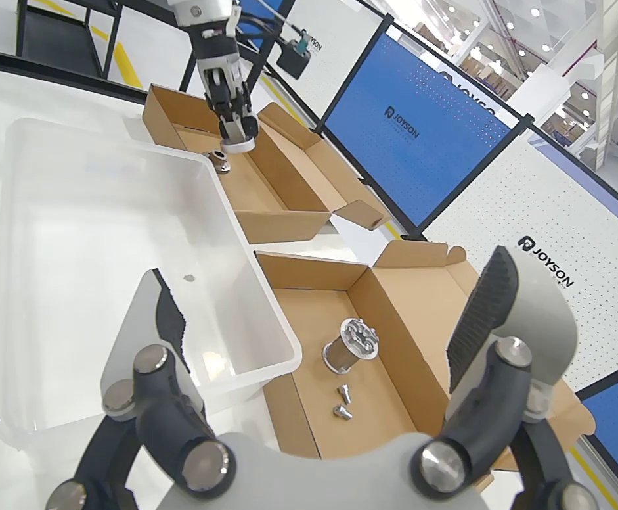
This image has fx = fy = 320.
The segment joining the surface at (552, 86) and the ribbed cylinder at pixel (351, 345) has a length of eighteen feet.
Out of the ribbed cylinder at pixel (351, 345) and the surface at (400, 43), the one further from the camera is the surface at (400, 43).
A string stretched from the surface at (33, 159) to the surface at (400, 43) would measure eleven feet.
By my estimate, the surface at (440, 139) is eight feet from the camera.
The depth gap between the surface at (502, 357) and the farther surface at (298, 101) is twelve feet.
The range from the camera to the surface at (552, 86) is thirteen feet.
Looking at the surface at (33, 159) and the surface at (542, 403), what sits nearer the lens is the surface at (542, 403).
